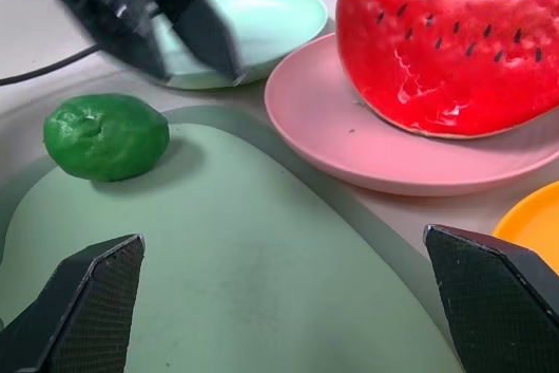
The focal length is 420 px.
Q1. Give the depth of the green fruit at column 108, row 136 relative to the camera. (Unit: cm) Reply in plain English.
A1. Seen from the camera, the green fruit at column 108, row 136 lies at a depth of 23.5 cm.

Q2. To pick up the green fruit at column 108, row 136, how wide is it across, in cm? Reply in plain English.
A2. The estimated width of the green fruit at column 108, row 136 is 5.0 cm.

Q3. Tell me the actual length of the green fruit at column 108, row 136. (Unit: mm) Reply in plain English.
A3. The estimate for the length of the green fruit at column 108, row 136 is 72 mm.

